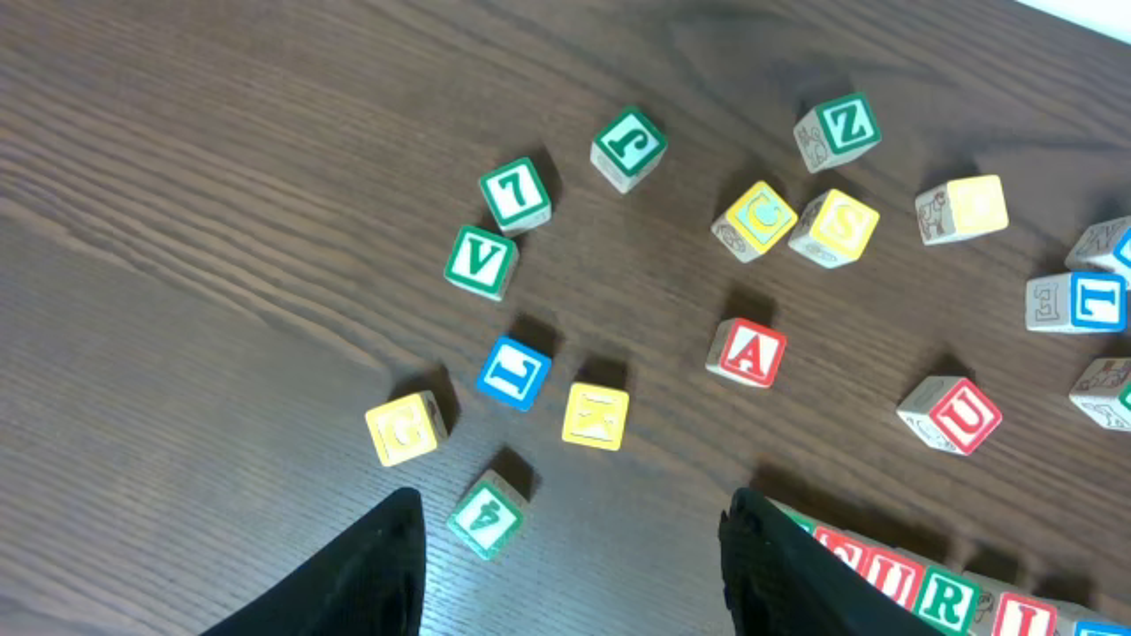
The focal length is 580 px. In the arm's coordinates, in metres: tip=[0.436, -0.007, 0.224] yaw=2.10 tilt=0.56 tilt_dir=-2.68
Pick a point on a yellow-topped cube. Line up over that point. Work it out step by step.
Yellow-topped cube: pixel (760, 218)
Spot straight below the gripper: (550, 420)
Gap right in the image ≈ 0.110 m
Gap up in the image ≈ 0.109 m
Image right, in the arm's axes = (cos(yaw), sin(yaw)) = (cos(2.10), sin(2.10)) = (-0.505, 0.863)
Image up, in the arm's axes = (-sin(yaw), cos(yaw)) = (-0.863, -0.505)
Move = gap right * image right + gap up * image up = 0.110 * (-0.505, 0.863) + 0.109 * (-0.863, -0.505) = (-0.150, 0.040) m
Goal = tip + move = (0.436, -0.007) + (-0.150, 0.040) = (0.286, 0.033) m
Distance to move = sqrt((-0.150)^2 + 0.040^2) = 0.155 m
Lined up before moving (within 0.02 m)? 0.155 >= 0.02, so no
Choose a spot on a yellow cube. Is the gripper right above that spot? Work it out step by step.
Yellow cube: pixel (598, 403)
Spot straight below the gripper: (550, 420)
Gap right in the image ≈ 0.025 m
Gap up in the image ≈ 0.011 m
Image right, in the arm's axes = (cos(yaw), sin(yaw)) = (cos(2.10), sin(2.10)) = (-0.505, 0.863)
Image up, in the arm's axes = (-sin(yaw), cos(yaw)) = (-0.863, -0.505)
Move = gap right * image right + gap up * image up = 0.025 * (-0.505, 0.863) + 0.011 * (-0.863, -0.505) = (-0.022, 0.016) m
Goal = tip + move = (0.436, -0.007) + (-0.022, 0.016) = (0.414, 0.009) m
Distance to move = sqrt((-0.022)^2 + 0.016^2) = 0.027 m
Lined up (within 0.02 m)? 0.027 >= 0.02, so no
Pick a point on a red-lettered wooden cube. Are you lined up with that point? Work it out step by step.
Red-lettered wooden cube: pixel (748, 347)
Spot straight below the gripper: (550, 420)
Gap right in the image ≈ 0.103 m
Gap up in the image ≈ 0.041 m
Image right, in the arm's axes = (cos(yaw), sin(yaw)) = (cos(2.10), sin(2.10)) = (-0.505, 0.863)
Image up, in the arm's axes = (-sin(yaw), cos(yaw)) = (-0.863, -0.505)
Move = gap right * image right + gap up * image up = 0.103 * (-0.505, 0.863) + 0.041 * (-0.863, -0.505) = (-0.087, 0.068) m
Goal = tip + move = (0.436, -0.007) + (-0.087, 0.068) = (0.349, 0.061) m
Distance to move = sqrt((-0.087)^2 + 0.068^2) = 0.110 m
Lined up (within 0.02 m)? 0.110 >= 0.02, so no
